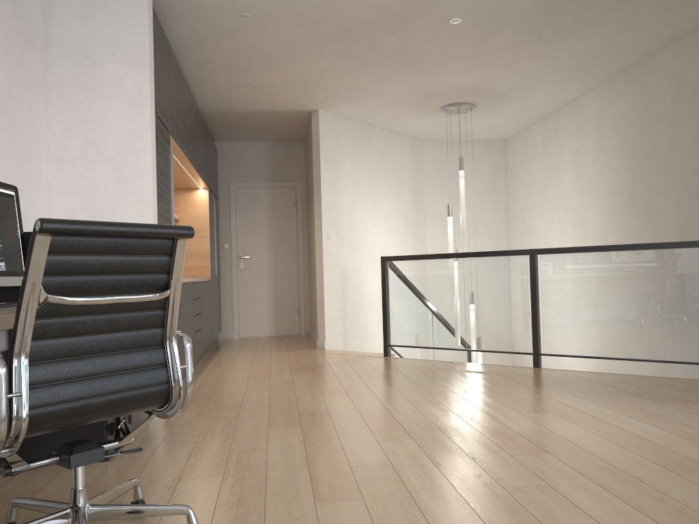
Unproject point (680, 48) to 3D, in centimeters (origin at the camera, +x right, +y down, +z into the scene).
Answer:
(273, -177, 499)

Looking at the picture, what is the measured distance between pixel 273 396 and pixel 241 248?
14.2 feet

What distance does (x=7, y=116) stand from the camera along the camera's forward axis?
3.08 meters

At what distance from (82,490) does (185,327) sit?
10.4ft

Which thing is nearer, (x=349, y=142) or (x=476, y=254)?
(x=476, y=254)

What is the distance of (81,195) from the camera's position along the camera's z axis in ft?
11.9

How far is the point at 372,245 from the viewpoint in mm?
7551

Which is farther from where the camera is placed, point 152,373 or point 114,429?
point 114,429

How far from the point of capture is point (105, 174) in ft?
12.0

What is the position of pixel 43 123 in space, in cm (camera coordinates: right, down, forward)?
(-180, -81, 356)

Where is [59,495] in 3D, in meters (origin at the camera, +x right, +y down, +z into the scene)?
(-1.14, 0.91, 2.38)

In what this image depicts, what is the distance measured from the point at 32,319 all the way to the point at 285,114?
5.75 meters

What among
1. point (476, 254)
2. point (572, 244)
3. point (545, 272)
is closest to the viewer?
point (545, 272)

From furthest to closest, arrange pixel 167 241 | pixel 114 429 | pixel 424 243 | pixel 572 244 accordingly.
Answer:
pixel 424 243 → pixel 572 244 → pixel 114 429 → pixel 167 241

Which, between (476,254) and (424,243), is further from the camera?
(424,243)

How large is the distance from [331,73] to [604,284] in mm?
3026

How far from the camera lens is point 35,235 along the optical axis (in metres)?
1.49

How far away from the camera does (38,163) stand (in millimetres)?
3469

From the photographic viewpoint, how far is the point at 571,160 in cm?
684

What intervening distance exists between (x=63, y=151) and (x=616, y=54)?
14.9 ft

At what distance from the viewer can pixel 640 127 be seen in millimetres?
5554

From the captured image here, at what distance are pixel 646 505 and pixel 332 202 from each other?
5243mm

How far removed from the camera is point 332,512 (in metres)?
2.12
